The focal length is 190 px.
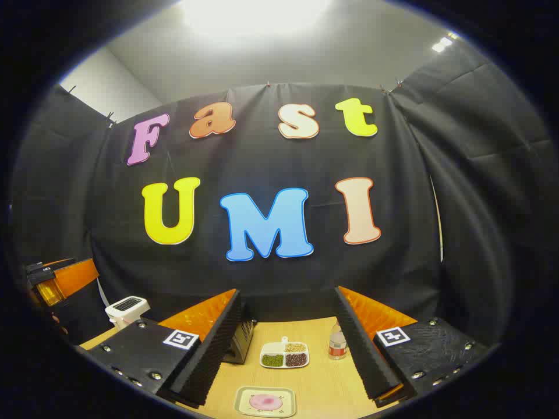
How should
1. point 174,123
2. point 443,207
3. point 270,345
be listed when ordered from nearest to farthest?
point 270,345, point 443,207, point 174,123

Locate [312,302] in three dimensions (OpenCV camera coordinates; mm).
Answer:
(136, 440, 683)

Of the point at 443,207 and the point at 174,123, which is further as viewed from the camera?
the point at 174,123

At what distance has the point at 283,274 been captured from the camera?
699 millimetres

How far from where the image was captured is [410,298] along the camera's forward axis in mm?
633

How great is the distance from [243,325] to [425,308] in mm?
893

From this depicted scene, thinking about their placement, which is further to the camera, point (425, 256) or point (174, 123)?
point (174, 123)

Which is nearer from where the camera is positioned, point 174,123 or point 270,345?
point 270,345

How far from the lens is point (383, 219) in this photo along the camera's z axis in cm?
69.9

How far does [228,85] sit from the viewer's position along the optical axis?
165.1 cm

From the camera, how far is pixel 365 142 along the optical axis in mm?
741

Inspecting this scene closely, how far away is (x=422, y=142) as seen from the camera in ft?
2.16

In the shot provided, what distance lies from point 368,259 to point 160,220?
0.93 m

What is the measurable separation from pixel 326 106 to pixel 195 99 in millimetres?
713

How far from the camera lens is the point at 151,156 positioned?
755mm

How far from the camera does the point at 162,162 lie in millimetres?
751

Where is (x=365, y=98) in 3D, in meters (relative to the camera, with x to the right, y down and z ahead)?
(0.472, -0.703, 0.780)

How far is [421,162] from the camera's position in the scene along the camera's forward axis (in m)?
0.68

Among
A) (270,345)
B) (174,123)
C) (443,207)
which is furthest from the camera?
(174,123)

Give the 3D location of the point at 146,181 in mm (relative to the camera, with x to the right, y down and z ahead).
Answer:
(-656, -158, 740)

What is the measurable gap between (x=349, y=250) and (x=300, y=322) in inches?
16.17

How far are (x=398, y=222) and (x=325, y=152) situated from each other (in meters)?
0.47

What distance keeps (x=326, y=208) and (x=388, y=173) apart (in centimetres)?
34.7
